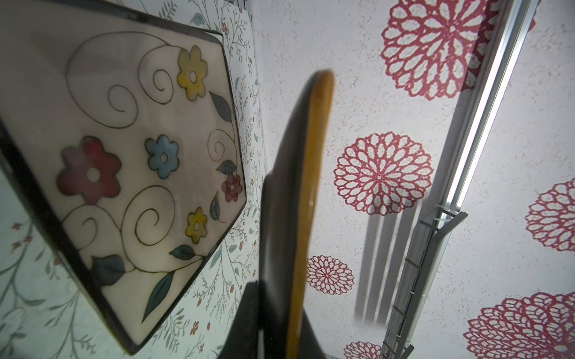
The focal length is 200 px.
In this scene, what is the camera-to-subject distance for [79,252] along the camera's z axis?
113 mm

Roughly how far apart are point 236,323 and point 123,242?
0.119 metres

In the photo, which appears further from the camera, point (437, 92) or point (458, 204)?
point (458, 204)

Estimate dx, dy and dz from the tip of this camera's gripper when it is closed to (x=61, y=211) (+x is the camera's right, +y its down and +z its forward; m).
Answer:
(-0.108, -0.034, 0.011)

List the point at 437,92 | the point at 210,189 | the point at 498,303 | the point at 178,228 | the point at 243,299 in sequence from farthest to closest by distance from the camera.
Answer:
1. the point at 498,303
2. the point at 437,92
3. the point at 210,189
4. the point at 178,228
5. the point at 243,299

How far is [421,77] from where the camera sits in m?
0.381

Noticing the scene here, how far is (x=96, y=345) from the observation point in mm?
167

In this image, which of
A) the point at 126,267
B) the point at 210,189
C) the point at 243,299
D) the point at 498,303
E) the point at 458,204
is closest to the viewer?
the point at 243,299

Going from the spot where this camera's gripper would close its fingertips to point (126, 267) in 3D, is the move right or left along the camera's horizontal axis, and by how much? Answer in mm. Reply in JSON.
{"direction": "left", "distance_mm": 102}

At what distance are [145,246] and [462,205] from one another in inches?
23.78

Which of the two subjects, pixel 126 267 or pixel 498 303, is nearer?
pixel 126 267

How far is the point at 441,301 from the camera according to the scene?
56.9 cm

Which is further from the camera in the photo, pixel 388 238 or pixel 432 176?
pixel 388 238

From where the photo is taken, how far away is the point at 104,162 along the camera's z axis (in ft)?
0.425

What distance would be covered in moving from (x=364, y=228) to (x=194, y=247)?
49.2 cm

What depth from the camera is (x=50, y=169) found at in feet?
0.331

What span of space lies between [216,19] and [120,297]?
1.074 ft

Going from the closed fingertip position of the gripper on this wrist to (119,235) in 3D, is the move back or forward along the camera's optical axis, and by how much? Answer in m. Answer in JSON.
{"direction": "forward", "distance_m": 0.045}

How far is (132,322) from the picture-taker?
14.6 centimetres

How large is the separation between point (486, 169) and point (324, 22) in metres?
0.428

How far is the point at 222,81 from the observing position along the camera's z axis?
249mm

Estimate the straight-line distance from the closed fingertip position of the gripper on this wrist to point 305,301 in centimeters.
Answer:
80.1

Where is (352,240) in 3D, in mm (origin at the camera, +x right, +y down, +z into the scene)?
(242, 171, 590)

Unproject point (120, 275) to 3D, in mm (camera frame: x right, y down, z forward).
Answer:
(-103, 63, 138)

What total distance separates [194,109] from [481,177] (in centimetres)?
56.0

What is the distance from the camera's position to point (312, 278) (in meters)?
0.713

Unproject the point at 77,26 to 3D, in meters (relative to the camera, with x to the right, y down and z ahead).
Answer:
(-0.106, -0.079, 0.110)
